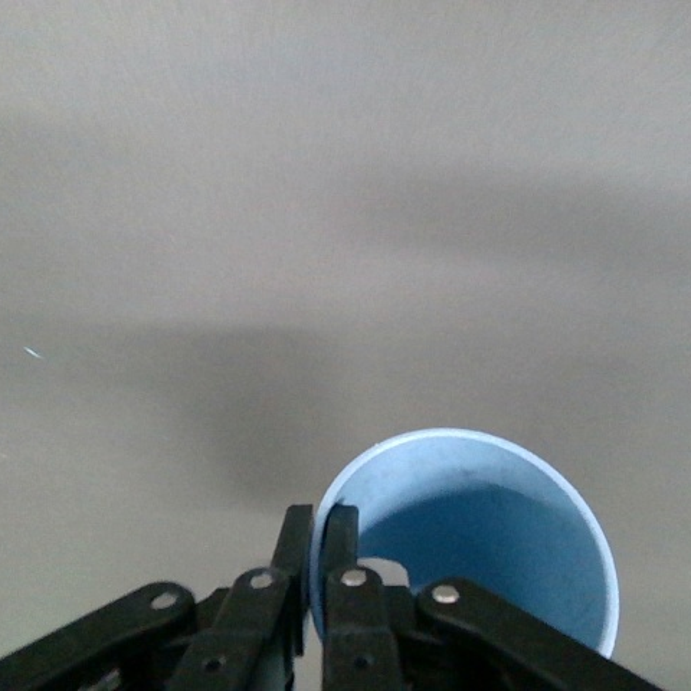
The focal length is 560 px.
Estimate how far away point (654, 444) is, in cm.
32.5
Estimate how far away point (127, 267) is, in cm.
28.1
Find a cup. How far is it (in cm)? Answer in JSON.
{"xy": [470, 533], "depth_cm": 18.9}
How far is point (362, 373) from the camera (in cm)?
30.6
